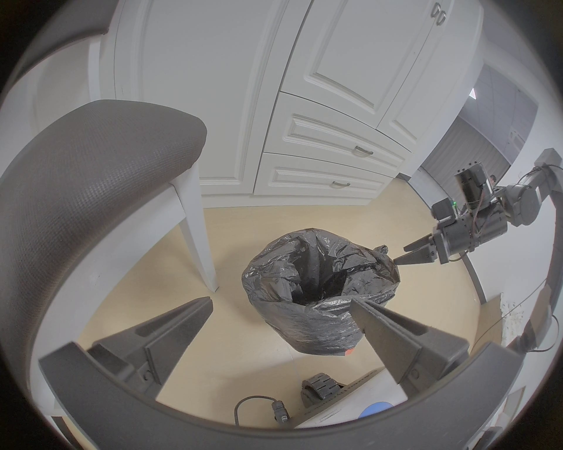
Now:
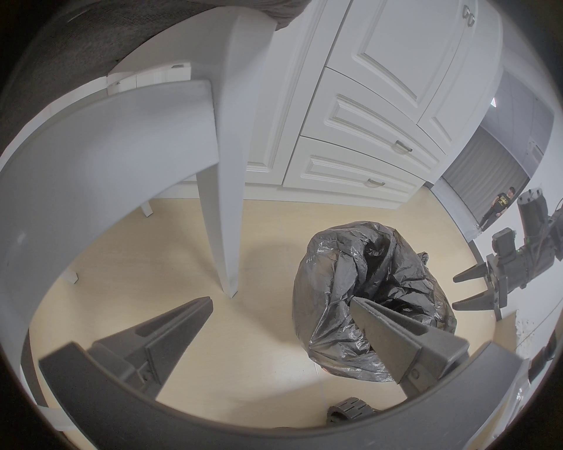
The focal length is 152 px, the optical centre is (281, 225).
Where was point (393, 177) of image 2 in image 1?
[357, 178]
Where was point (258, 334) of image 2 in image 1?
[237, 320]
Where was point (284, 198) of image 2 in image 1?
[257, 204]
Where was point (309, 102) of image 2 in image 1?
[268, 124]
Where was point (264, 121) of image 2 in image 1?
[231, 143]
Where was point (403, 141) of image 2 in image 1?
[363, 145]
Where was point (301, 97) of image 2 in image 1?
[260, 120]
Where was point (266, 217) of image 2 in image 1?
[241, 222]
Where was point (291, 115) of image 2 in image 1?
[253, 136]
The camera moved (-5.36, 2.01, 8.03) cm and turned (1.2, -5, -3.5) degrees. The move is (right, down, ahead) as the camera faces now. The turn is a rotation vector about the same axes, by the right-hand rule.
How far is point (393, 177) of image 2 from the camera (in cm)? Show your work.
In image 1: (357, 178)
Lens distortion: too large to triangulate
Estimated depth ≈ 56.2 cm
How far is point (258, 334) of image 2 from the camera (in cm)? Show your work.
In image 1: (237, 320)
Lens distortion: too large to triangulate
Estimated depth ≈ 30.2 cm
